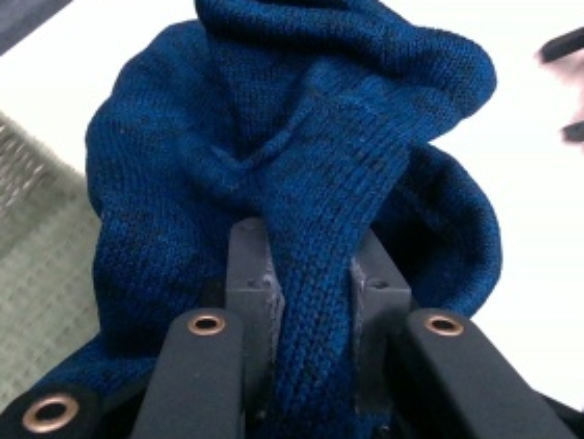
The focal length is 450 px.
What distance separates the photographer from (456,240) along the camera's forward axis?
12.3cm

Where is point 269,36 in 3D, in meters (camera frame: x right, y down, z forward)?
(-0.007, -0.052, 0.130)

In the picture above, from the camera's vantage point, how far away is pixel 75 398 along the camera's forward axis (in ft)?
0.189

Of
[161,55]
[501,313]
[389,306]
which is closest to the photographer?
[389,306]

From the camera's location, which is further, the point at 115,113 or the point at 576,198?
the point at 576,198

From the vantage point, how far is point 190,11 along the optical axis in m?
0.464

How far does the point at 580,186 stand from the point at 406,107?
1.319 ft

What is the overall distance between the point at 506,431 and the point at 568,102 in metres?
0.503

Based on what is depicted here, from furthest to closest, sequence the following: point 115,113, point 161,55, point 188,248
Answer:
point 161,55, point 115,113, point 188,248

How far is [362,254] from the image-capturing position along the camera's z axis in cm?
9.0

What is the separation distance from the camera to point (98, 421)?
56 millimetres

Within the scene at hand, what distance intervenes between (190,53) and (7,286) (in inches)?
11.12

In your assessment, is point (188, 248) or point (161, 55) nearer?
point (188, 248)

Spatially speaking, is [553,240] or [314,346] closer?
[314,346]

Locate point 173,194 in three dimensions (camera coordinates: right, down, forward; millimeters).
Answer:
(-33, -7, 123)

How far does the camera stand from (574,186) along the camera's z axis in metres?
0.432

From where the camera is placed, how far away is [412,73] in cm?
11.5

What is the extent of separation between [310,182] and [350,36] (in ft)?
0.152

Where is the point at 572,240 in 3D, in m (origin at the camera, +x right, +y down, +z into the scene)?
(0.244, 0.018, 0.411)

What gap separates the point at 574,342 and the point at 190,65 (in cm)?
37.5

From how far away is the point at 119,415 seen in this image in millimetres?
63

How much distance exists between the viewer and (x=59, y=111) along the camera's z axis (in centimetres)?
40.6
